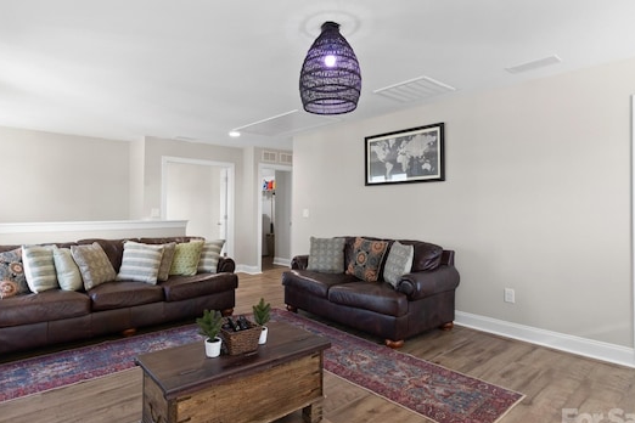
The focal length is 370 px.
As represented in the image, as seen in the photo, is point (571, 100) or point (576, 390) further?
point (571, 100)

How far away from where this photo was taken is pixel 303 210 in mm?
5631

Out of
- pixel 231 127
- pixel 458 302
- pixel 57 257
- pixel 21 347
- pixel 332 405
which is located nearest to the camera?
pixel 332 405

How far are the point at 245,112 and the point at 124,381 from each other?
3070 millimetres

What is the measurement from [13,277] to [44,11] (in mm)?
2182

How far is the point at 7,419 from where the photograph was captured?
1.96 metres

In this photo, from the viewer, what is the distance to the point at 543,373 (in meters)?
2.73

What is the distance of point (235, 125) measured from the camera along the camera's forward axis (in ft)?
16.6

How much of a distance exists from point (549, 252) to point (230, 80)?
317cm

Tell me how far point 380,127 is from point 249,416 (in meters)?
3.63

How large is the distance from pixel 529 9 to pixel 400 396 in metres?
2.43

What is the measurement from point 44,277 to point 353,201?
345 cm

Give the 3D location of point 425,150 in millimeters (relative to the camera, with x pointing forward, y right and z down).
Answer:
(4157, 1167, -670)

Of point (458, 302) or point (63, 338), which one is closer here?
point (63, 338)

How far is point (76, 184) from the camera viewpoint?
553 centimetres

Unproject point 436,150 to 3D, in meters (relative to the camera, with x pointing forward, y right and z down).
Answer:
(4.06, 1.25, -0.65)

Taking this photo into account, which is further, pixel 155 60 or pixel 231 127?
pixel 231 127

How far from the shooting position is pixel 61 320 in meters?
2.91

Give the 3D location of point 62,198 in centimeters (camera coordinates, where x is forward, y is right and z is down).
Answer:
(539, -383, -19)

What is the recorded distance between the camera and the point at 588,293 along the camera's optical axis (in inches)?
123

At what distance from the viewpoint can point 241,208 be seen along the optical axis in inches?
270

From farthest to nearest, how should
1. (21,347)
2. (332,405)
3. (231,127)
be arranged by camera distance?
(231,127), (21,347), (332,405)

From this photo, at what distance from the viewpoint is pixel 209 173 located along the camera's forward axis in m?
7.67
